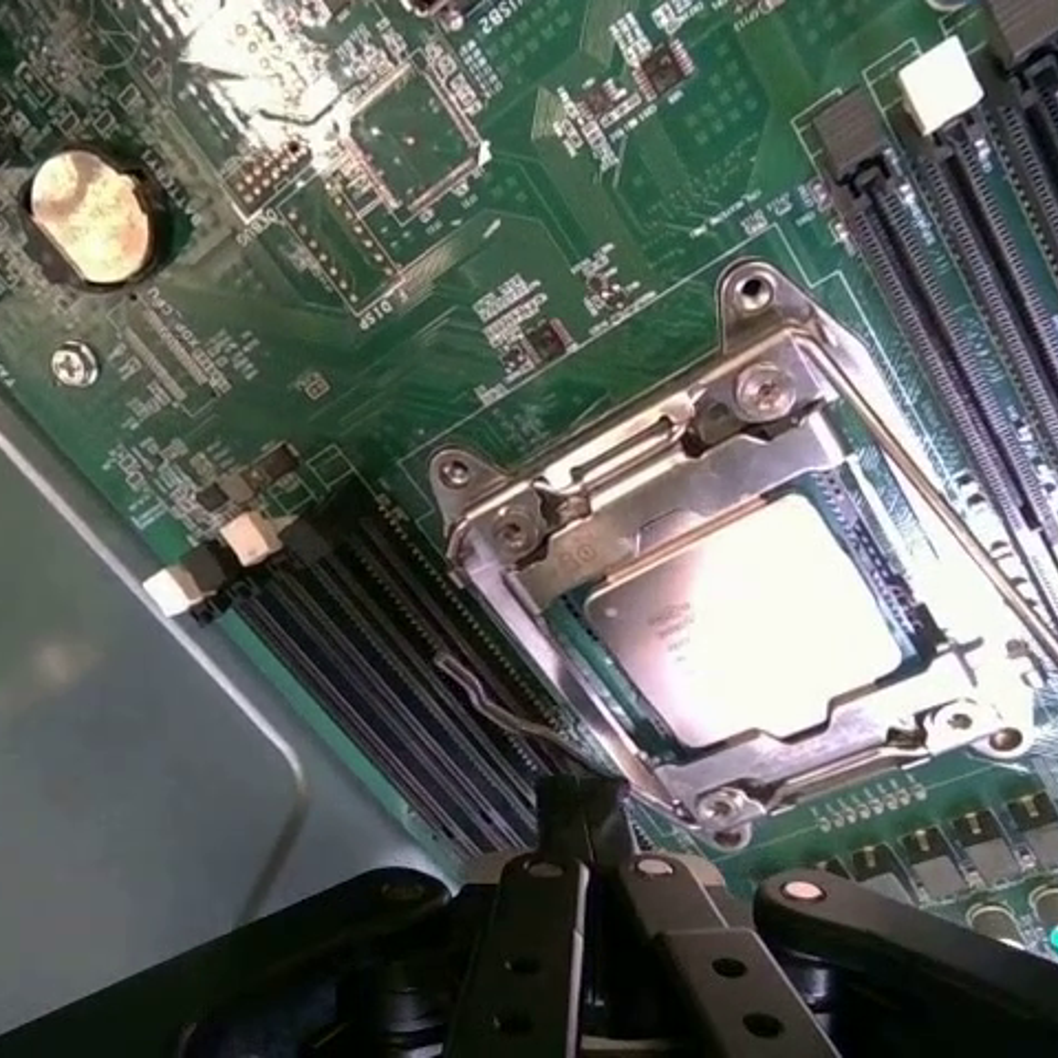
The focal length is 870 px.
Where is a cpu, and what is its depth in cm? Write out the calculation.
Location: (752, 611)
Edge pixels: (647, 698), (852, 561)
Apparent size = sqrt((852 - 647)^2 + (698 - 561)^2) = 247 px
Real size: about 4.3 cm
Depth = focal length * real size / apparent size = 870 * 4.3 / 247 = 15.1 cm
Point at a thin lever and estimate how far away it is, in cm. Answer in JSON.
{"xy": [1043, 640], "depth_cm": 14.3}
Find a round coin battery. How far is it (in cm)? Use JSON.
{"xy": [95, 214], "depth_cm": 13.4}
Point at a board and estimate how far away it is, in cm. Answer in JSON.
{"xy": [538, 243], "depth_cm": 13.0}
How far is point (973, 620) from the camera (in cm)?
14.4
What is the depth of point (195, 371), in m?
0.15
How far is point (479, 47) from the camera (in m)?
0.12
